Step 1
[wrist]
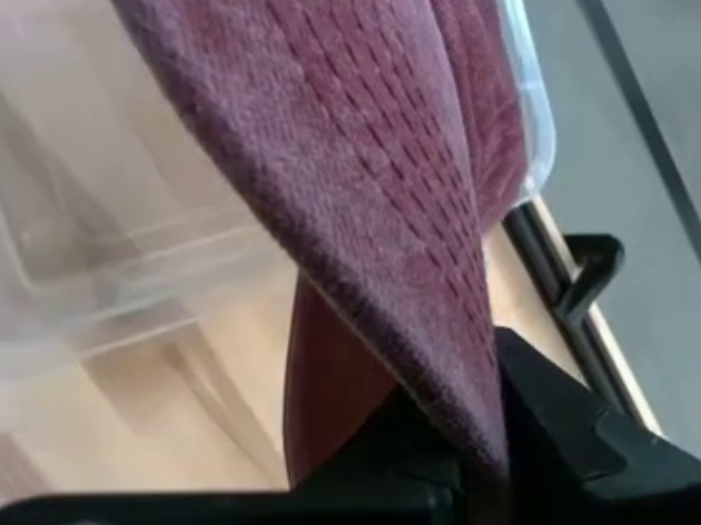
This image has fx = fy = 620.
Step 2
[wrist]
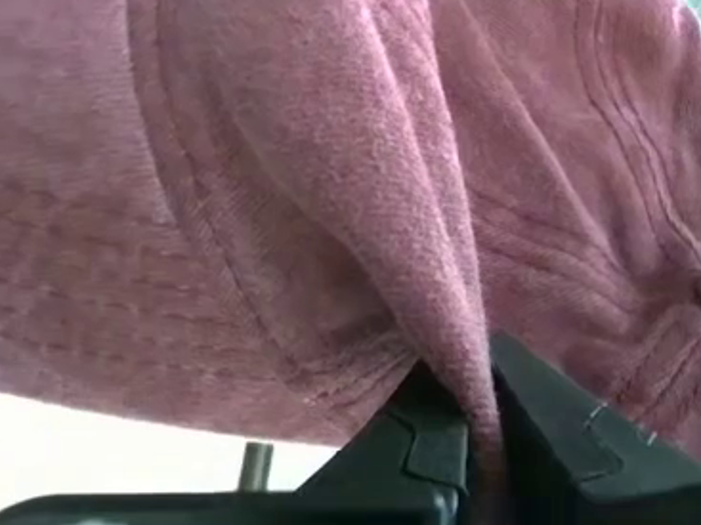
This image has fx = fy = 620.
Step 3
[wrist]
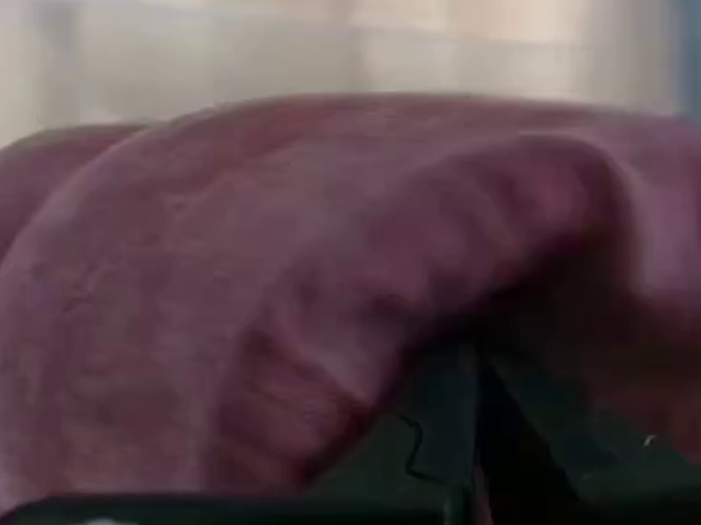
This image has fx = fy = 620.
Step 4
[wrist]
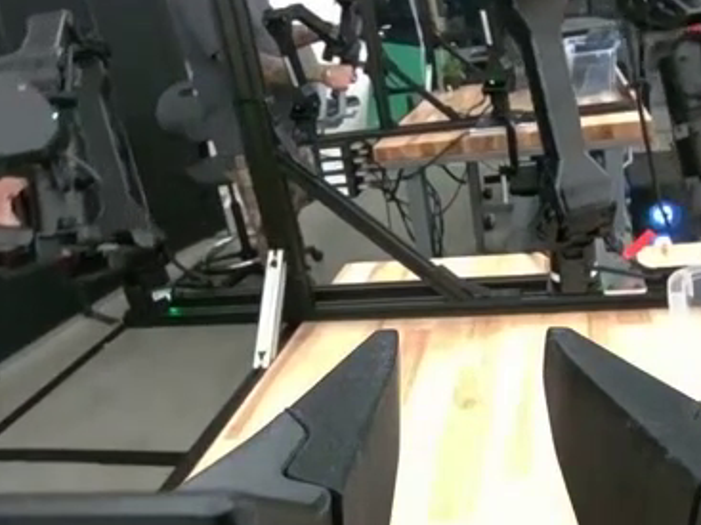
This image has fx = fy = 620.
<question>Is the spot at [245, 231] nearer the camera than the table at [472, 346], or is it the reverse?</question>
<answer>table at [472, 346]</answer>
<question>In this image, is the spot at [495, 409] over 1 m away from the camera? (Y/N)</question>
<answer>N</answer>
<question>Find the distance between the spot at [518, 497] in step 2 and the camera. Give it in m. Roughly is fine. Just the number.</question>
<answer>0.08</answer>
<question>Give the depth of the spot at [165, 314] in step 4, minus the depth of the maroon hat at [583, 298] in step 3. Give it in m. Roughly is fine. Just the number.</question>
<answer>0.85</answer>
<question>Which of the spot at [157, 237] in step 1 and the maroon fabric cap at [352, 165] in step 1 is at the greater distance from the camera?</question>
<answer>spot at [157, 237] in step 1</answer>
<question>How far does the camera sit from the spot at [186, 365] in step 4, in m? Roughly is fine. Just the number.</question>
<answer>2.70</answer>
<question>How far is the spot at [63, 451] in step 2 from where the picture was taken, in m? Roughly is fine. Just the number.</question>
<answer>0.45</answer>
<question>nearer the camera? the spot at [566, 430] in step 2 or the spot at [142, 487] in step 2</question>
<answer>spot at [566, 430] in step 2</answer>
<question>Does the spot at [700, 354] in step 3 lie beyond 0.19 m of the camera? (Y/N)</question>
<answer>N</answer>
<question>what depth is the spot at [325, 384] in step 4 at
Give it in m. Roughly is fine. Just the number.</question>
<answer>0.08</answer>
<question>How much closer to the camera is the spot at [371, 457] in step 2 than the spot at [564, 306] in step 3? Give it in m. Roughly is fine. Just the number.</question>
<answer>0.03</answer>
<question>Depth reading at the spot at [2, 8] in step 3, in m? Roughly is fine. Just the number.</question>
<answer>0.23</answer>
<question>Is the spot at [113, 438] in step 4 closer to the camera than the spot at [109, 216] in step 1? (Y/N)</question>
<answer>N</answer>
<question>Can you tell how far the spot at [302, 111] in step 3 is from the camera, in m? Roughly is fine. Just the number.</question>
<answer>0.13</answer>
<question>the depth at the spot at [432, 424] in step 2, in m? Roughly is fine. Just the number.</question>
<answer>0.07</answer>
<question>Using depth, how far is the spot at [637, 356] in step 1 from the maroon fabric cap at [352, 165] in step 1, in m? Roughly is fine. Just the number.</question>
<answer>1.77</answer>
